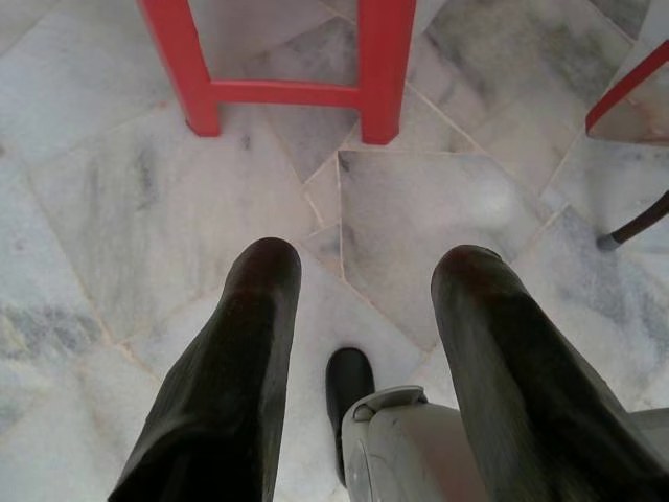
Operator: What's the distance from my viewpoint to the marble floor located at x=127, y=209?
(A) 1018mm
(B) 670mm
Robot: (B) 670mm
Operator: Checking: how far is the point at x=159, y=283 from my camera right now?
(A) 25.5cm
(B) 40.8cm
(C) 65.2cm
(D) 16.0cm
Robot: (C) 65.2cm
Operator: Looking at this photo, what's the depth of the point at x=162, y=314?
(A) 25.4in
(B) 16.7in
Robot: (A) 25.4in
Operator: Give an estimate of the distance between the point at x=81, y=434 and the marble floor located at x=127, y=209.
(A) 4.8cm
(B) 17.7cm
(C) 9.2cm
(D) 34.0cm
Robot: (D) 34.0cm
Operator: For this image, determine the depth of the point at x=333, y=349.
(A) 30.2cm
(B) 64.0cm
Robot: (B) 64.0cm
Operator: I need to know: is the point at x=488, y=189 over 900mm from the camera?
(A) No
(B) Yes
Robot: (A) No
